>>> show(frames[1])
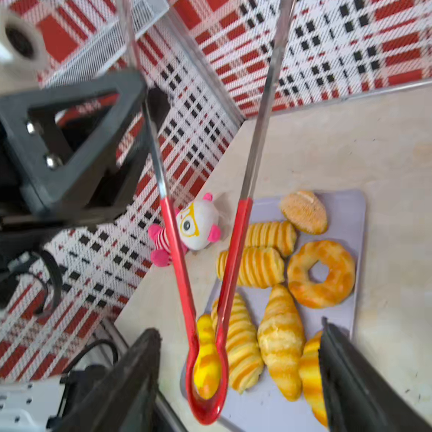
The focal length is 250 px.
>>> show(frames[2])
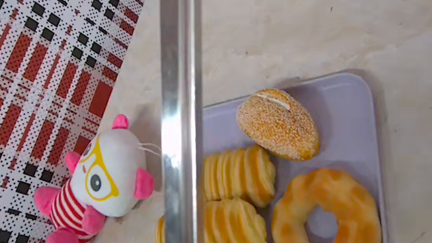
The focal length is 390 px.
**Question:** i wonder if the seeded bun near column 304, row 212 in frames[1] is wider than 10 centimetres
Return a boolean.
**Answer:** false

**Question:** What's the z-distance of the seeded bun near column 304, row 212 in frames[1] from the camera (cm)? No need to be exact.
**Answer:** 43 centimetres

